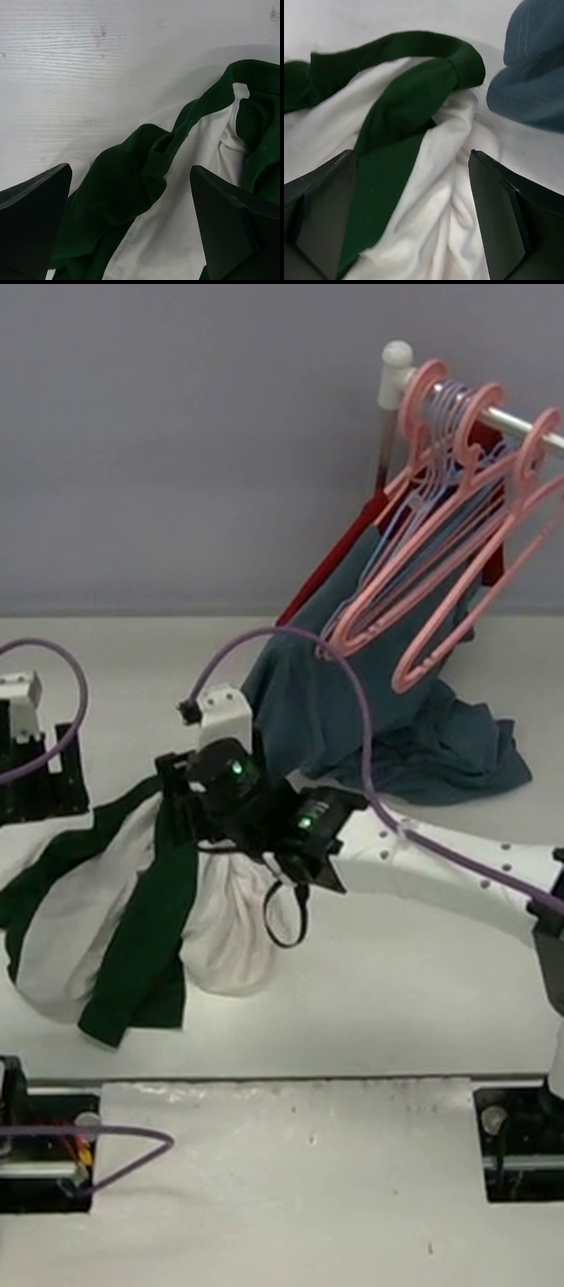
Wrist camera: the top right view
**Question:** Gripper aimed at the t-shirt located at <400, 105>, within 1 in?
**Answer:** no

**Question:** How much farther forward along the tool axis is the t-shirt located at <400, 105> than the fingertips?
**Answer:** Something like 3.0 in.

